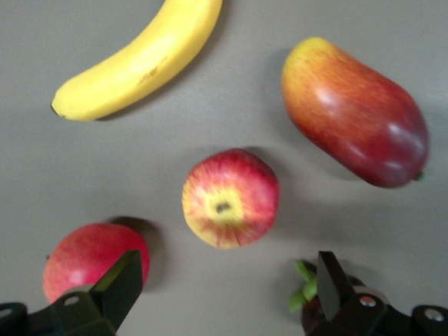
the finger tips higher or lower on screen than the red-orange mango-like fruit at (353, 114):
lower
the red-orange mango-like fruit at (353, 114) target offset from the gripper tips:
3.0 inches to the right / 3.4 inches up / 1.1 inches forward
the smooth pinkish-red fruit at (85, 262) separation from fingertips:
4.9 inches
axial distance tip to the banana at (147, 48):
2.5 inches
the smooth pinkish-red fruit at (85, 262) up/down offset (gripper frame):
0.9 inches down
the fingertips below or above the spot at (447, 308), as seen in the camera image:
above
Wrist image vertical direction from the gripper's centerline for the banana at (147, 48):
up
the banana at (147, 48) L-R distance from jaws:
2.5 inches to the left
